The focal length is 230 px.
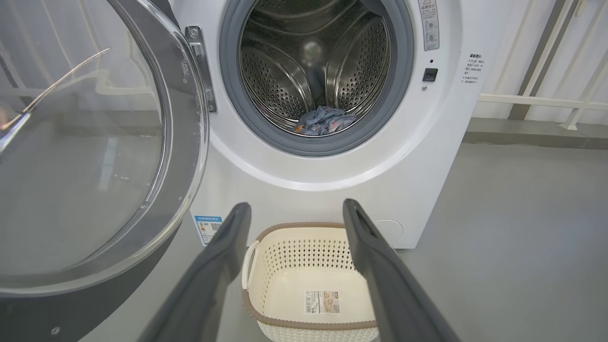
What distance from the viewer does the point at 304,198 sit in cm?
50.2

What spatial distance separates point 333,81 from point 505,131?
110.8 centimetres

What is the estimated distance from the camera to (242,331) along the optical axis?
1.455ft

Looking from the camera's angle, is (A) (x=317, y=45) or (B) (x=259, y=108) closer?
(B) (x=259, y=108)

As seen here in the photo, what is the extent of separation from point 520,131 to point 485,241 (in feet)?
2.96

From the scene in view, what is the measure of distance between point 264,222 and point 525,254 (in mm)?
710

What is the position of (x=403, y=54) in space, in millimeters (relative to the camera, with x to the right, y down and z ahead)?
(159, -179, 362)

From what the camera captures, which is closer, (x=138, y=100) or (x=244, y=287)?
(x=138, y=100)

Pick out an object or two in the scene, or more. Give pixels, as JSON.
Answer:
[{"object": "open door", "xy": [94, 157]}]

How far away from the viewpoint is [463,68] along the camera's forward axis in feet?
1.18

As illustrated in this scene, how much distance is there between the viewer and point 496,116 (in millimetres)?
1308

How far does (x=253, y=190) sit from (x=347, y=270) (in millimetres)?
295

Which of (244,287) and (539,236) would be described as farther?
(539,236)

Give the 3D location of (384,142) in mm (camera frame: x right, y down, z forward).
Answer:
(158, -47, 449)

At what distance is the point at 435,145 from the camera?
0.43 m

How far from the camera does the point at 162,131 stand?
0.29 meters

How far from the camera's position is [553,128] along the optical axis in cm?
113.4

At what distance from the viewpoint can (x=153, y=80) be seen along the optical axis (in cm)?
25.8
